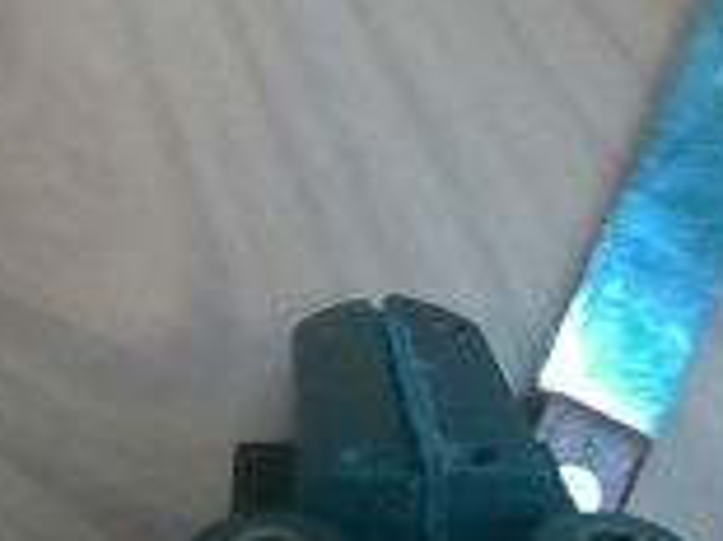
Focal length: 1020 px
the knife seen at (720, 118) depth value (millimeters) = 123
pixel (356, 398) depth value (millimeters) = 83
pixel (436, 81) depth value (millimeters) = 124
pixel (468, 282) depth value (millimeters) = 118
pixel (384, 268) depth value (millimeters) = 118
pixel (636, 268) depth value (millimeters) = 118
